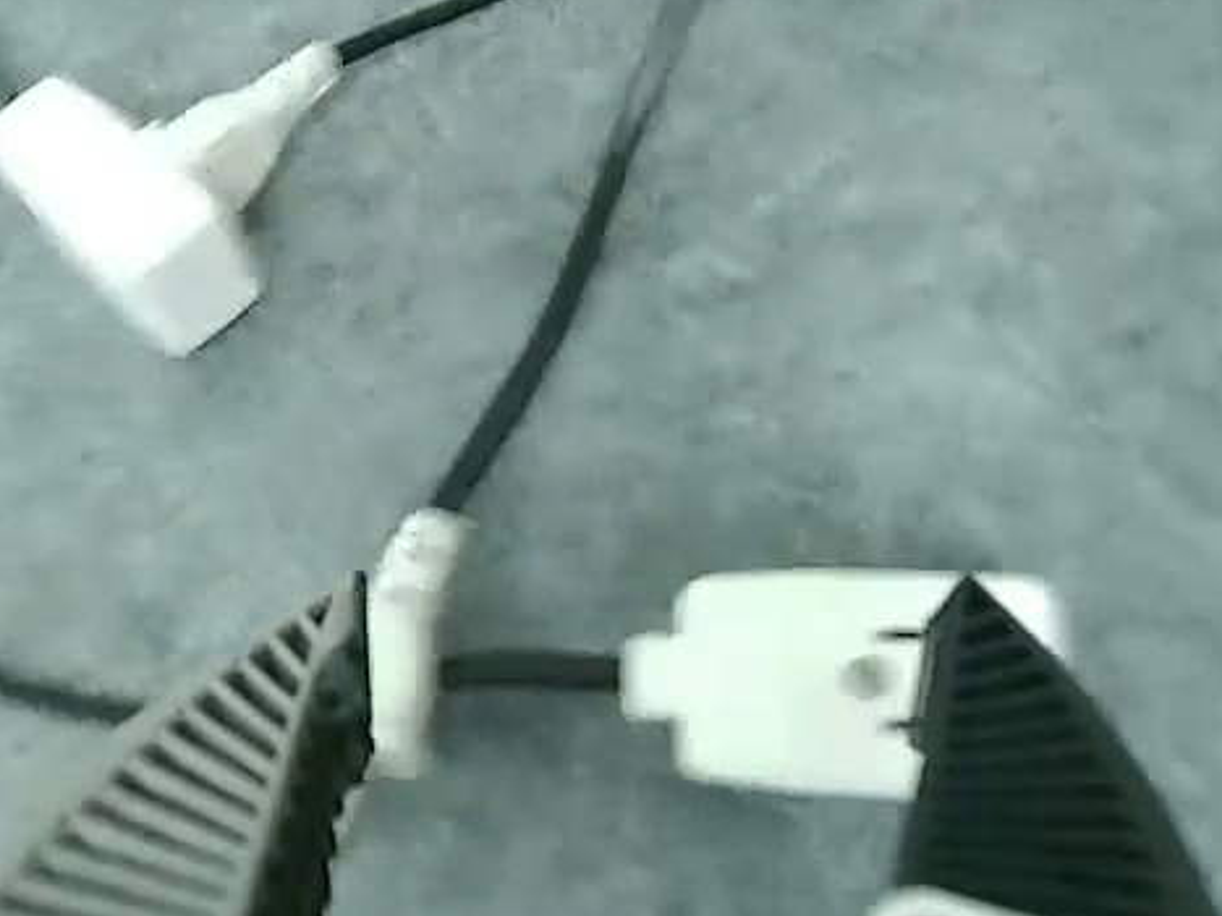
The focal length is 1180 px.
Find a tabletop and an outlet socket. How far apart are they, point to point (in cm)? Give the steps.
Tabletop: pixel (1079, 166), depth ≈ 20.9 cm
Outlet socket: pixel (802, 681), depth ≈ 16.1 cm
Offset in the image plane ≈ 10.1 cm
Depth offset = 20.9 - 16.1 = 4.8 cm
Straight-line distance = sqrt(offset in the image plane^2 + depth offset^2) = sqrt(10.1^2 + 4.8^2) = 11.2 cm
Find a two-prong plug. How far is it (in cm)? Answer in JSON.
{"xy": [121, 229], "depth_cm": 19.1}
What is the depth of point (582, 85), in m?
0.229
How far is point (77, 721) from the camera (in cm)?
18.8
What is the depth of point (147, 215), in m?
0.192
